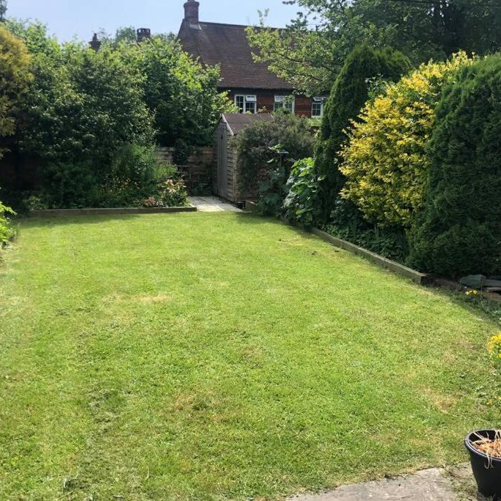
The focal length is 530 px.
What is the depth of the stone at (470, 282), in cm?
705.9
